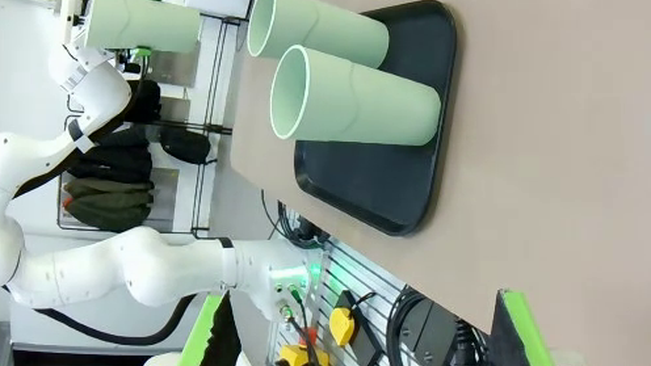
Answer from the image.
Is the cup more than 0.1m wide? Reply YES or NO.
NO
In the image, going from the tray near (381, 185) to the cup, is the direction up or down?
Up
